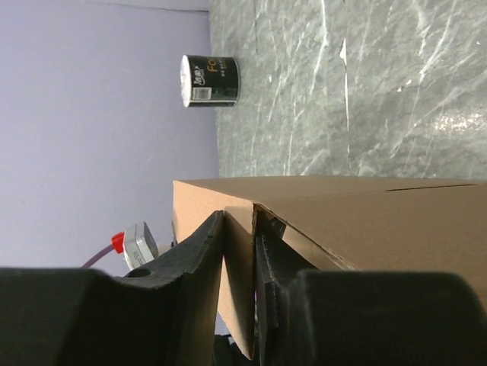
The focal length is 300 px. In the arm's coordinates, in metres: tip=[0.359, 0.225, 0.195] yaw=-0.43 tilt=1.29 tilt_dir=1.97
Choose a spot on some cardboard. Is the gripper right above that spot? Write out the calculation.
Cardboard: pixel (348, 223)
Going straight down, the gripper lands at: (477, 191)
Error right in the image ≈ 0.046 m (measured parallel to the ground, though from here the point appears left of the landing spot)
Error up in the image ≈ 0.008 m (measured parallel to the ground, though from here the point appears below the landing spot)
Image right, in the arm's axes = (cos(yaw), sin(yaw)) = (cos(-0.43), sin(-0.43)) = (0.909, -0.417)
Image up, in the arm's axes = (-sin(yaw), cos(yaw)) = (0.417, 0.909)
Move = error right * image right + error up * image up = 0.046 * (0.909, -0.417) + 0.008 * (0.417, 0.909) = (0.045, -0.012) m
New position = tip + move = (0.359, 0.225) + (0.045, -0.012) = (0.404, 0.213) m
Distance to move = sqrt(0.045^2 + (-0.012)^2) = 0.047 m
Lined up (within 0.02 m)? 0.047 >= 0.02, so no
